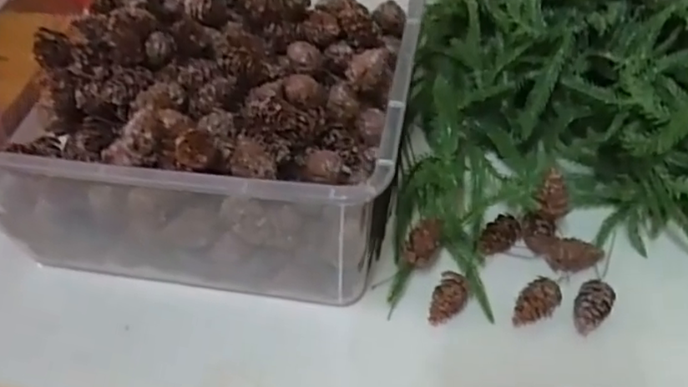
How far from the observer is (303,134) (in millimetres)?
415

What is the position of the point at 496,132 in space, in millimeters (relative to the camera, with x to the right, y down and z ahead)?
(121, -49, 504)

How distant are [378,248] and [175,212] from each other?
0.152 m

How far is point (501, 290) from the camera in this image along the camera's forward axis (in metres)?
0.431

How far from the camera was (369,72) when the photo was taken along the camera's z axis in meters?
0.422

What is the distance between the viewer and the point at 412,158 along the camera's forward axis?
1.683 feet

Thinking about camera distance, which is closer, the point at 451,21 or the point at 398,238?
the point at 398,238

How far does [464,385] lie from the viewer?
1.288 feet

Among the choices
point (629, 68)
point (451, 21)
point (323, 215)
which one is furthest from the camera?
point (451, 21)

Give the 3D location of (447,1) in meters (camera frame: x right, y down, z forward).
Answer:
(0.091, -0.169, 0.559)

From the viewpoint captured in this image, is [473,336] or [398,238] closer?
[473,336]

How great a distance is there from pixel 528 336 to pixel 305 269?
15.0cm

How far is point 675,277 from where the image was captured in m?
0.428

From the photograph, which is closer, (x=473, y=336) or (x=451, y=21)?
(x=473, y=336)

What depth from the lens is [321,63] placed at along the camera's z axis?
446mm

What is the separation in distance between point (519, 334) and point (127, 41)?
332 millimetres

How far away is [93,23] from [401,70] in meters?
0.229

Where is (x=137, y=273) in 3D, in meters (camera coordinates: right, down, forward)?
(-0.145, 0.056, 0.446)

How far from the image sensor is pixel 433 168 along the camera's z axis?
0.429 metres

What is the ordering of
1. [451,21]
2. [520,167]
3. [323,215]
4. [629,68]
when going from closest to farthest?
[323,215]
[629,68]
[520,167]
[451,21]

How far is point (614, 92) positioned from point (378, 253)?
20.0 centimetres

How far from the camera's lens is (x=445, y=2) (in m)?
0.559
